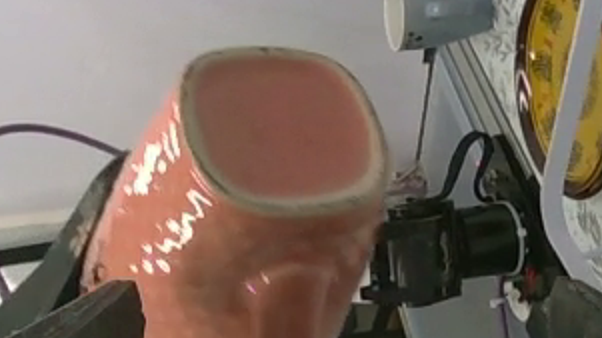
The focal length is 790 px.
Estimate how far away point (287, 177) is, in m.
0.148
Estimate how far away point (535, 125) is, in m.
0.598
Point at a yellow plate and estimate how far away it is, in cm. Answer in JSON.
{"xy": [549, 19], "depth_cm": 56.3}
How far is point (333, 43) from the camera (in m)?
0.884
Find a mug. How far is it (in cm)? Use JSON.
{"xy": [429, 9], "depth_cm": 68.7}
